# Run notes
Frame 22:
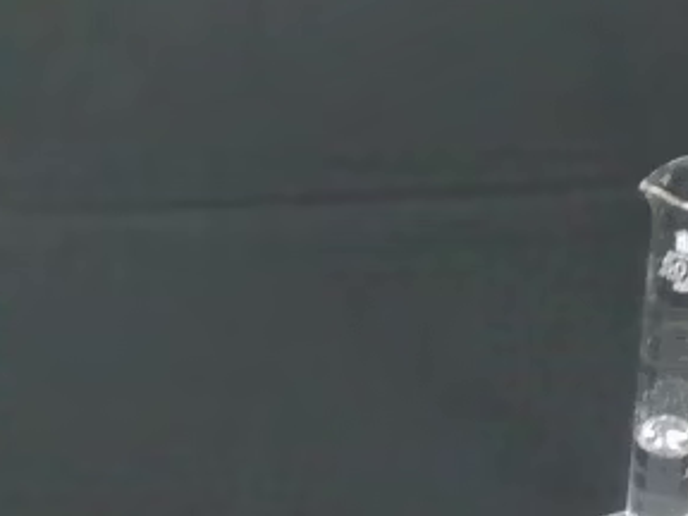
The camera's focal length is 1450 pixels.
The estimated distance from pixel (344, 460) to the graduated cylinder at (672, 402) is 17.9 centimetres.
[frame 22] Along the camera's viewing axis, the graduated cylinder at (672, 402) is 50.4 centimetres out.
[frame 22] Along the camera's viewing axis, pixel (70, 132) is 83.6 centimetres out.
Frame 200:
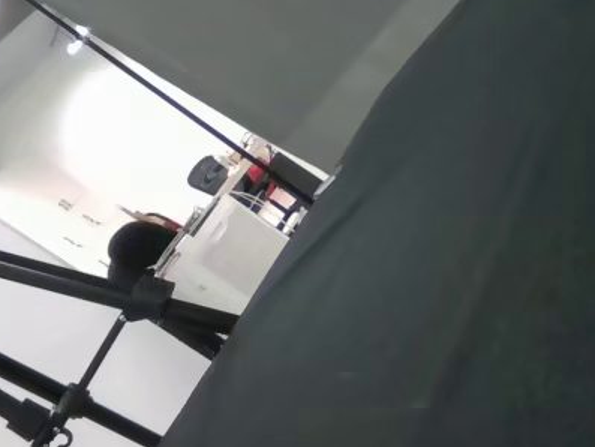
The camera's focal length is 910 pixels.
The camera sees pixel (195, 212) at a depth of 283.7 centimetres.
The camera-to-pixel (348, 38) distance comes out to 185.4 centimetres.
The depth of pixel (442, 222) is 37.3 centimetres.
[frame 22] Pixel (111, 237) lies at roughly 76.4 centimetres from the camera.
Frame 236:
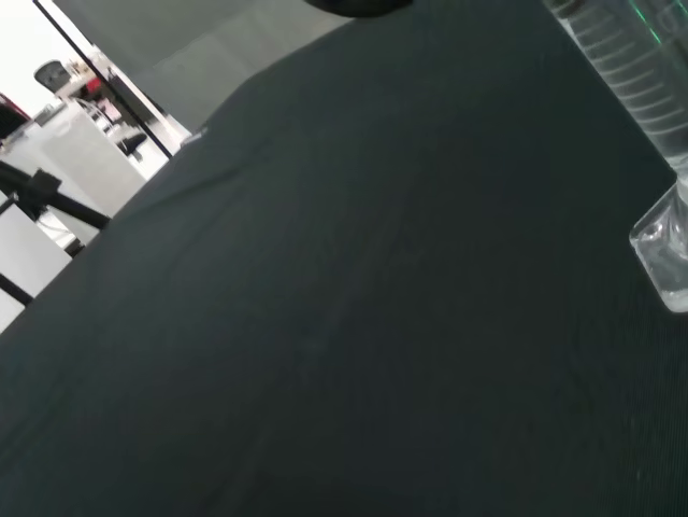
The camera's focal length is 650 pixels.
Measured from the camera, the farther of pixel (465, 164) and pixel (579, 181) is pixel (465, 164).
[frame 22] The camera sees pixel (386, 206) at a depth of 76.9 centimetres.
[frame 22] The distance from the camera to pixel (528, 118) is 82.3 centimetres.
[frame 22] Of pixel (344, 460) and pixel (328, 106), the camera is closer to pixel (344, 460).
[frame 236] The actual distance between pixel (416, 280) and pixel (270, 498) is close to 11.4 centimetres.
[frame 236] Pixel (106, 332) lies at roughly 48.3 centimetres from the camera.
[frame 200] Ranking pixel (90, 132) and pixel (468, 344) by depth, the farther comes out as pixel (90, 132).
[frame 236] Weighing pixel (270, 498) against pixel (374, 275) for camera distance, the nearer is pixel (270, 498).
